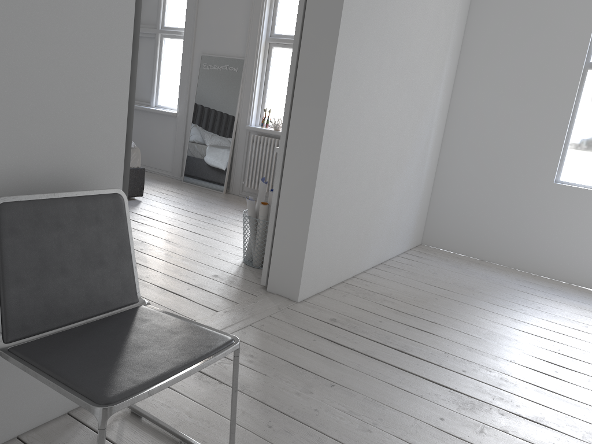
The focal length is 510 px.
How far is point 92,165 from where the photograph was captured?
63.0 inches

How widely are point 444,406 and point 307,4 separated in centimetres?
212

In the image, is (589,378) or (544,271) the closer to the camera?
(589,378)

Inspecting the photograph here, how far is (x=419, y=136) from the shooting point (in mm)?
4159

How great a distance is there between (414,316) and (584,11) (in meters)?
2.88

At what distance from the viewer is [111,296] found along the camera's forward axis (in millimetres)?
1538

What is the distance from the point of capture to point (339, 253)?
11.0 ft

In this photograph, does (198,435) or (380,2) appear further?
(380,2)

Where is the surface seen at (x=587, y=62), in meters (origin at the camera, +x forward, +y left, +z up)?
(4.12, -2.35, 1.27)

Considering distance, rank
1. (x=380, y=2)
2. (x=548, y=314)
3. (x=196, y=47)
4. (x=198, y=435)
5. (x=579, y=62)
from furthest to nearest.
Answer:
1. (x=196, y=47)
2. (x=579, y=62)
3. (x=548, y=314)
4. (x=380, y=2)
5. (x=198, y=435)

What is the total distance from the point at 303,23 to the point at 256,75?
117 inches

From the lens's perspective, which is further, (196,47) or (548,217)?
(196,47)

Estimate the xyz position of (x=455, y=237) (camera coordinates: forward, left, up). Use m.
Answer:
(4.76, -1.48, -0.16)

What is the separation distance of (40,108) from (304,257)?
5.90 ft

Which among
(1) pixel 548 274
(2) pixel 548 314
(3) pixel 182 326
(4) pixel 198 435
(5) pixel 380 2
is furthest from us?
(1) pixel 548 274

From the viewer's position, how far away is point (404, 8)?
332 centimetres

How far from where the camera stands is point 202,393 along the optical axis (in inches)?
77.3

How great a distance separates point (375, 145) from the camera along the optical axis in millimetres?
3446

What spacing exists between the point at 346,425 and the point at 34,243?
125cm

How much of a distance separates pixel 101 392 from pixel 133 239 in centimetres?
277

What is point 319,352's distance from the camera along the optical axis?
2.44 meters

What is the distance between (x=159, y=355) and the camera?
51.3 inches

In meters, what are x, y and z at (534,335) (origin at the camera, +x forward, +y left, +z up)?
(3.06, -1.42, -0.69)
